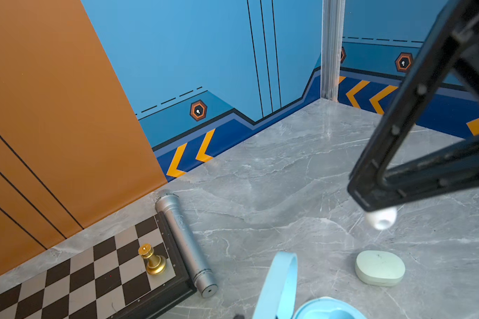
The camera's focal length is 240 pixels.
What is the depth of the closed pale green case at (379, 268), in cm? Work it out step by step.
True size ~ 4.5 cm
Edges: (377, 286), (382, 251)
Size in the image = sqrt((382 - 377)**2 + (286 - 251)**2) = 35 px
Distance = focal length * true size / size in the image = 240 * 4.5 / 35 = 30.9 cm
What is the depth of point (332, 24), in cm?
67.6
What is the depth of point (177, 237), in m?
0.395
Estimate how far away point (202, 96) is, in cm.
56.3
